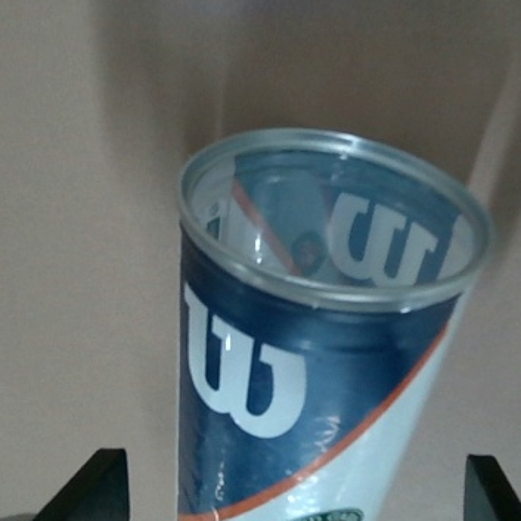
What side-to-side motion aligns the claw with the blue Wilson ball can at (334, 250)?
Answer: Right by 10 mm.
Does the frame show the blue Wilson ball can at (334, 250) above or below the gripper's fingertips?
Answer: Above.
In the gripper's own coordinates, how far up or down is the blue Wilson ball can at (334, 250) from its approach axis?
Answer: Up by 67 mm.
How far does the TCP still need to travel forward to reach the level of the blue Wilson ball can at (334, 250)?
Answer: 19 mm.
